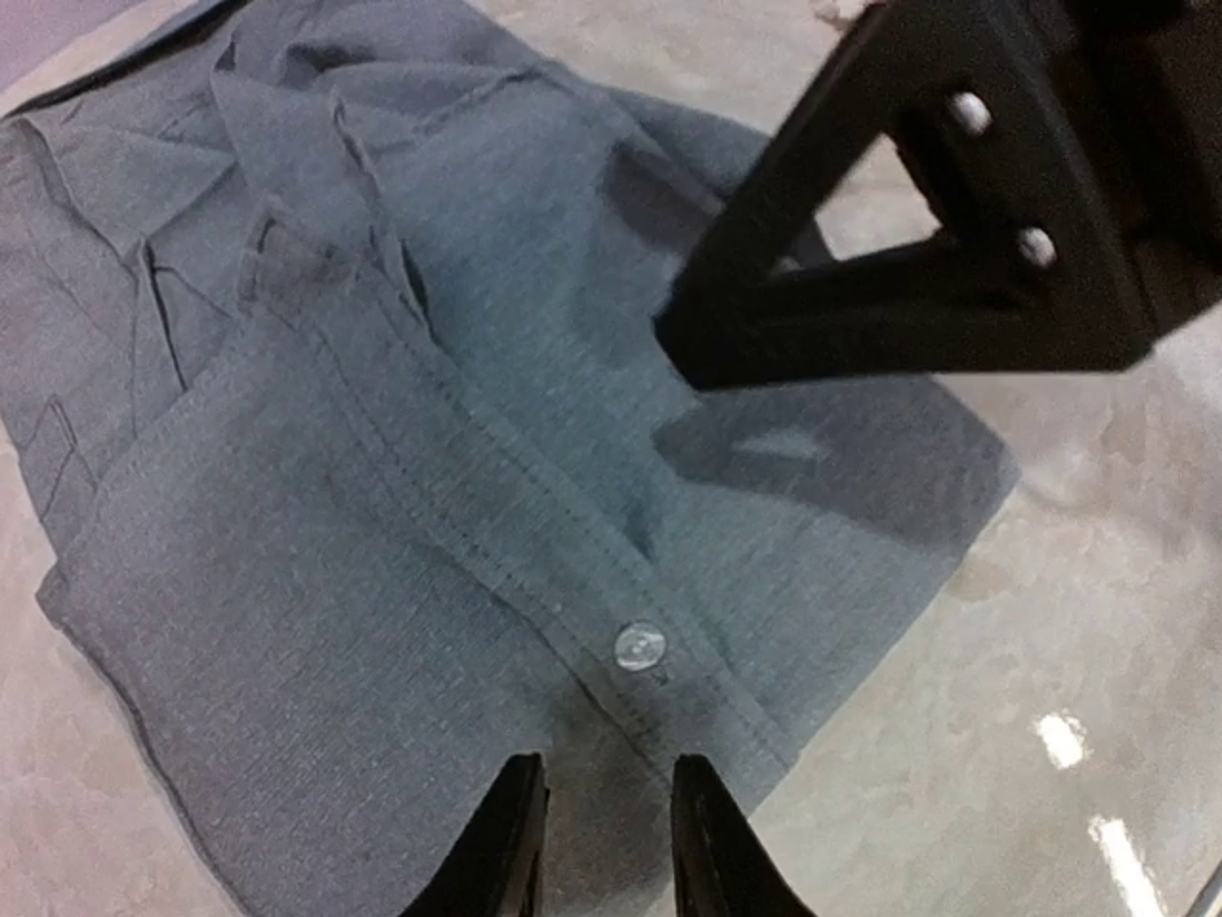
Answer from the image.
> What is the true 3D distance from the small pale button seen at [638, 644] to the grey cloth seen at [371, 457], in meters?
Taking depth into account, the small pale button seen at [638, 644] and the grey cloth seen at [371, 457] are 0.085 meters apart.
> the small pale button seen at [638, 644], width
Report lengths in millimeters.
The breadth of the small pale button seen at [638, 644] is about 12 millimeters.
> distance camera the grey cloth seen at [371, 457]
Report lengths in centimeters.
From where the picture was taken, the grey cloth seen at [371, 457] is about 16.6 centimeters away.
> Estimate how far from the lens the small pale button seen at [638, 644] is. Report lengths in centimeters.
In this image, the depth of the small pale button seen at [638, 644] is roughly 15.0 centimeters.
